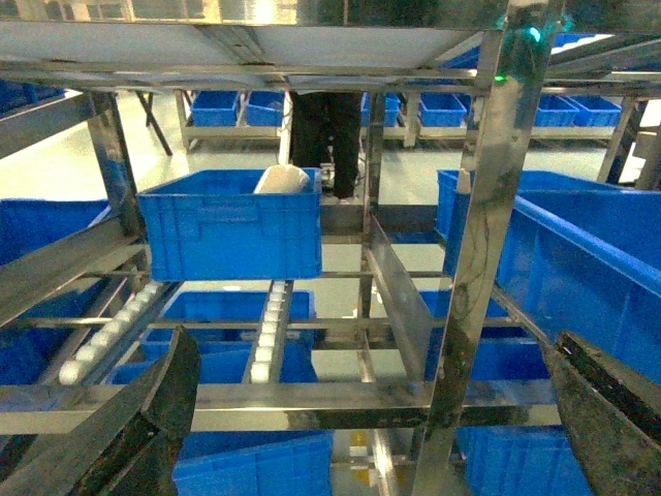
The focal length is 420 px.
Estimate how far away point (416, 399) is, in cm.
47.9
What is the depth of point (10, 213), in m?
1.198
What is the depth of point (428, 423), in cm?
48.4
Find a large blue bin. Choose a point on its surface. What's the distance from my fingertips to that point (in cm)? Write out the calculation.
Where the fingertips would meet: at (377, 351), depth ~ 10.0 cm
Large blue bin: at (212, 229), depth ~ 73.5 cm
Forward = object depth - fingertip depth = 73.5 - 10.0 = 63.5 cm
Right of the fingertips ~ -23.6 cm
Down from the fingertips ~ -7.1 cm
Straight-line distance = sqrt(forward**2 + right**2 + down**2) = sqrt(63.5**2 + (-23.6)**2 + (-7.1)**2) = 68.1 cm
